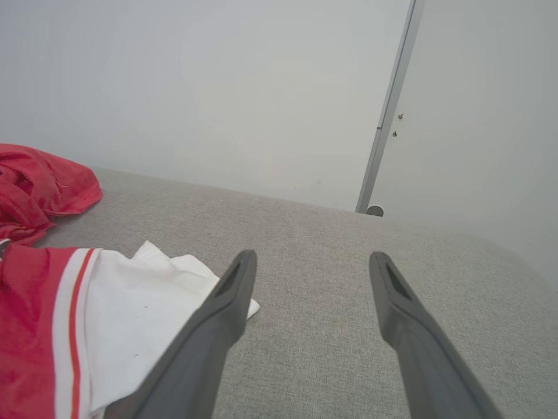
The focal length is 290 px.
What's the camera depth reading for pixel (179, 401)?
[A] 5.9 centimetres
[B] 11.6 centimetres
[A]
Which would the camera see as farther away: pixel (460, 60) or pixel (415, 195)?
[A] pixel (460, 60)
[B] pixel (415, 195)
[B]
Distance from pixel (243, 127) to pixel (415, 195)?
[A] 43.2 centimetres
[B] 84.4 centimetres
[A]
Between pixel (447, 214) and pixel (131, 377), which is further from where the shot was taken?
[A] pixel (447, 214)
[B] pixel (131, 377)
[A]
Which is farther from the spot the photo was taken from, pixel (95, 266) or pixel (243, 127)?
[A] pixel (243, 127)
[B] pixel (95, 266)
[A]
